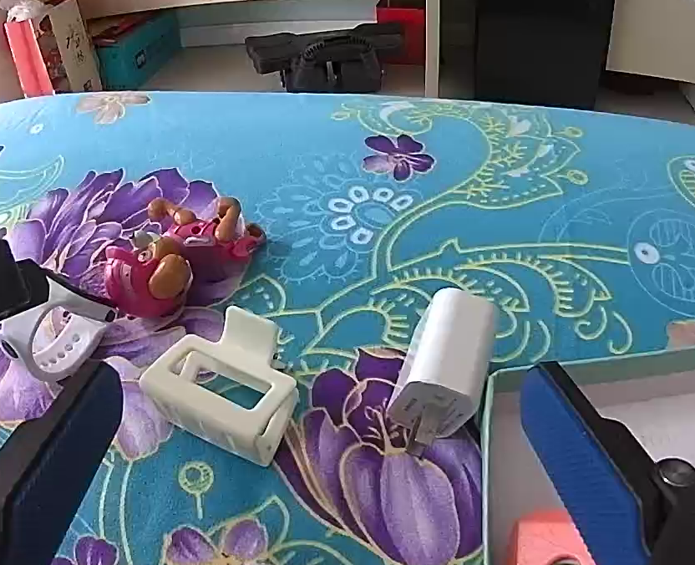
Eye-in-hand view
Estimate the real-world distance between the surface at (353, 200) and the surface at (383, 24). 1171 millimetres.
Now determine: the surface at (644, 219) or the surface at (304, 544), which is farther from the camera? The surface at (644, 219).
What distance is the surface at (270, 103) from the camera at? 376 millimetres.
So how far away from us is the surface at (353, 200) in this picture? 283 millimetres.
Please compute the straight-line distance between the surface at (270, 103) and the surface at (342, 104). 59 millimetres.
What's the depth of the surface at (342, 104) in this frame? 360 millimetres.
